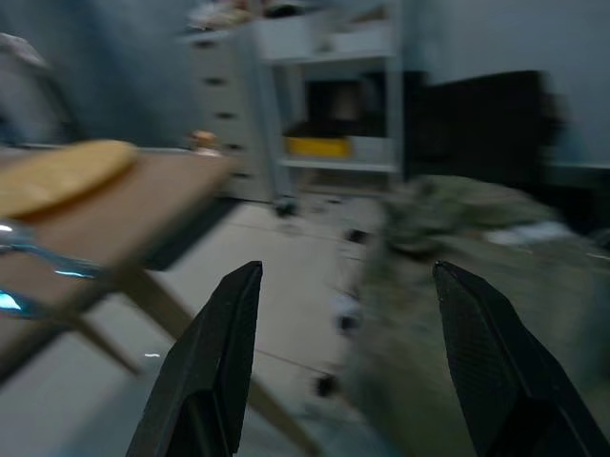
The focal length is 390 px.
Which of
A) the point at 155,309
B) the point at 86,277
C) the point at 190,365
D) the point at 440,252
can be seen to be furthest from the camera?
the point at 440,252

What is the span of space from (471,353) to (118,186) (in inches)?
18.22

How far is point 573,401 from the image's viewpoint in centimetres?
6.3

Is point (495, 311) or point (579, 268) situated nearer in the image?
point (495, 311)

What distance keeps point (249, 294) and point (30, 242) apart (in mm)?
392

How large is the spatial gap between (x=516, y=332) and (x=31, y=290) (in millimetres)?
369

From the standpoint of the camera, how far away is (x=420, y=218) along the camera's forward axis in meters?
0.696

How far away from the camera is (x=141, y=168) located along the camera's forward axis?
0.497 meters

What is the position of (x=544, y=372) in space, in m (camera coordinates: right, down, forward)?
(0.042, 0.026, 0.068)

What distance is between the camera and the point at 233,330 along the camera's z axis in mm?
76

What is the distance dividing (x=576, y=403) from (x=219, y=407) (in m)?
0.058

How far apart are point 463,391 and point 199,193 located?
1.212ft

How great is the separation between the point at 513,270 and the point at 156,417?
0.608 metres

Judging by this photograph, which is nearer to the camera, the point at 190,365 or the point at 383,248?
the point at 190,365

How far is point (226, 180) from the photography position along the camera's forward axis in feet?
1.495

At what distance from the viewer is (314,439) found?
2.749 feet

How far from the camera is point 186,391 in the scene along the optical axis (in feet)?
0.211

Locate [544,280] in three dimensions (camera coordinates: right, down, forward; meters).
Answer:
(0.343, 0.083, 0.556)

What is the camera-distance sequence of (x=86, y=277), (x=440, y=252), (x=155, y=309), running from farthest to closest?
(x=440, y=252) → (x=155, y=309) → (x=86, y=277)

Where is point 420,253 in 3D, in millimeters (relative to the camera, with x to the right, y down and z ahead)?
(205, 55, 690)

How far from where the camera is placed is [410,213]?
709 millimetres

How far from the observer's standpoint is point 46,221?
417 millimetres

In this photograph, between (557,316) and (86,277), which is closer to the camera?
(86,277)
